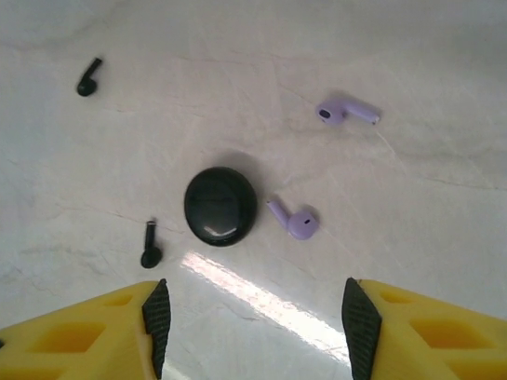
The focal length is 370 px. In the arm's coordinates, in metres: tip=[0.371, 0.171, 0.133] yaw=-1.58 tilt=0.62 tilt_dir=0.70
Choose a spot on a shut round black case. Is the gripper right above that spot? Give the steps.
Shut round black case: pixel (221, 205)
Spot straight below the gripper: (347, 224)
Gap right in the picture: about -0.071 m
Gap up in the picture: about 0.009 m
Picture right, in the arm's axes = (cos(yaw), sin(yaw)) = (cos(-1.58), sin(-1.58)) = (-0.009, -1.000)
Picture up, in the arm's axes = (-sin(yaw), cos(yaw)) = (1.000, -0.009)
Move = gap right * picture right + gap up * picture up = -0.071 * (-0.009, -1.000) + 0.009 * (1.000, -0.009) = (0.010, 0.071) m
New position = tip + move = (0.371, 0.171) + (0.010, 0.071) = (0.381, 0.242) m
Distance to move = sqrt(0.010^2 + 0.071^2) = 0.072 m
Lined up (within 0.02 m)? 0.072 >= 0.02, so no
